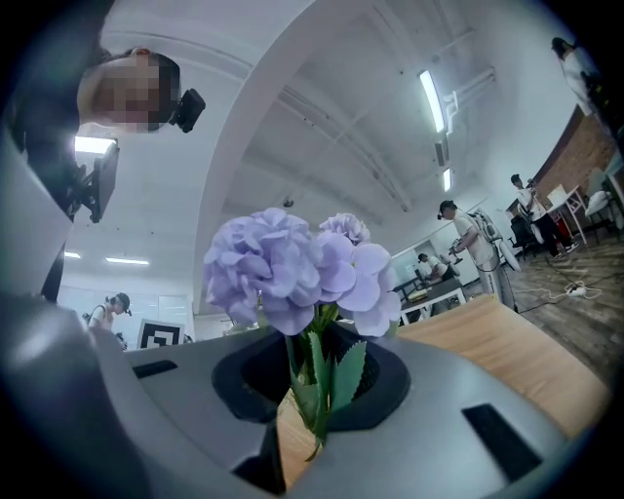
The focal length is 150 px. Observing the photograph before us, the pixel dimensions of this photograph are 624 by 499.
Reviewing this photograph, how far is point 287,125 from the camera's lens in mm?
1915

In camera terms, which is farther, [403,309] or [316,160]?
[316,160]

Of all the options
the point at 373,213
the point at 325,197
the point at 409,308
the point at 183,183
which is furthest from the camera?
the point at 373,213

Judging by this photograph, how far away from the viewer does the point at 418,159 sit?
3054mm

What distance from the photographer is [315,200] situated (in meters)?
3.736

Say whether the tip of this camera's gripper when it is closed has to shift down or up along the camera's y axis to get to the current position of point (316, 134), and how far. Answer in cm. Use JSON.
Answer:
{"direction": "up", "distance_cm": 203.8}

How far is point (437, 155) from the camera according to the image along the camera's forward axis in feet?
7.443

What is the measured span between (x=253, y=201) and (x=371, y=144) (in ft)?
9.309

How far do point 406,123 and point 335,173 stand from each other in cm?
185.7

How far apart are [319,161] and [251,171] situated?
1.337 meters

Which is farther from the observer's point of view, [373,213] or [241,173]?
[373,213]

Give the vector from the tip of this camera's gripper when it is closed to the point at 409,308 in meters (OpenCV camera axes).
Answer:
(1.203, 0.688, 1.457)

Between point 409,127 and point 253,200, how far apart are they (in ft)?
12.240

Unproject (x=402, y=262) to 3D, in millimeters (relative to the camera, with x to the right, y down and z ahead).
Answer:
(3700, 579, 5594)

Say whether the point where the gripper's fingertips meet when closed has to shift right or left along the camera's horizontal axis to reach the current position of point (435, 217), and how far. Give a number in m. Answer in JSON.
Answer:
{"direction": "right", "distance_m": 4.519}

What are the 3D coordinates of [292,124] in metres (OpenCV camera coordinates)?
(-0.340, -1.983, 1.920)

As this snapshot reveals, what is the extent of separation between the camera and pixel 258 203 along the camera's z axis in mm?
3240

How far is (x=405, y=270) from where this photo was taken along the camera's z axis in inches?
216.16

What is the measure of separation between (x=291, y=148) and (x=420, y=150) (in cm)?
318.7

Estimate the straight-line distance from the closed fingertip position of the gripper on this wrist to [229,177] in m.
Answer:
1.371

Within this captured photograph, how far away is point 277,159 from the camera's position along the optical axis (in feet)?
7.979

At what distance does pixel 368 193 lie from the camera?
13.091 feet

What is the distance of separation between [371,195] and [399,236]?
247.9cm

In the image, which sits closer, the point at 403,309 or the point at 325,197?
the point at 403,309

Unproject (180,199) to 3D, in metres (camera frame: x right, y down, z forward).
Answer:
(-2.704, -1.012, 2.323)

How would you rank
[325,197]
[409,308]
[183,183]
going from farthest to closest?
[325,197], [183,183], [409,308]

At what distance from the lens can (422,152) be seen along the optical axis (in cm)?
283.9
